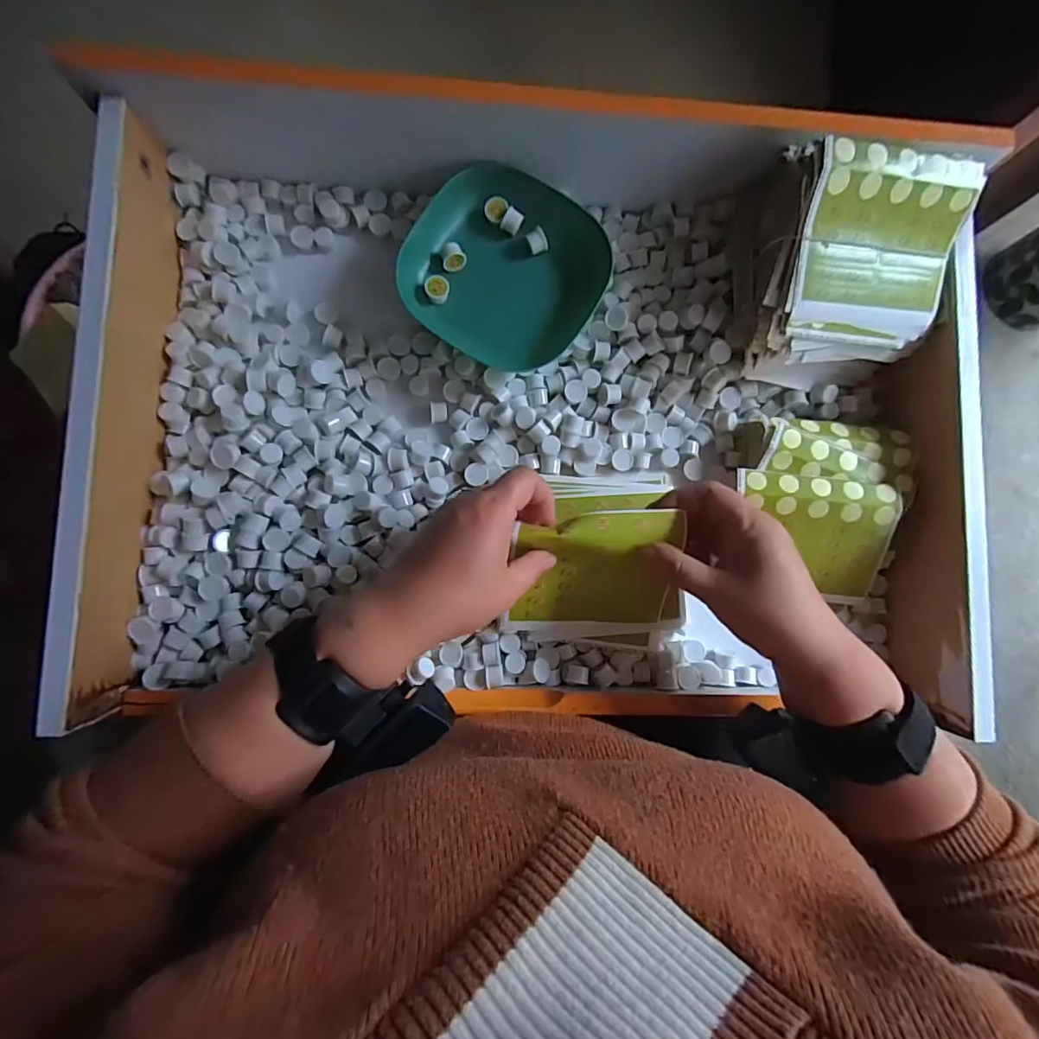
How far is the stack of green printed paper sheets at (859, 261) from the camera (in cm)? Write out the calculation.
Opposite edges: (737, 214), (972, 214)
Physical size: about 16.7 cm
Apparent size = 972 - 737 = 235 px
Focal length: about 520 px
Distance = focal length * physical size / apparent size = 520 * 16.7 / 235 = 37.0 cm
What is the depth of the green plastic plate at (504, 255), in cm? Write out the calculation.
Opposite edges: (421, 212), (586, 323)
Physical size: about 14.6 cm
Apparent size = sqrt((586 - 421)^2 + (323 - 212)^2) = 199 px
Distance = focal length * physical size / apparent size = 520 * 14.6 / 199 = 38.2 cm
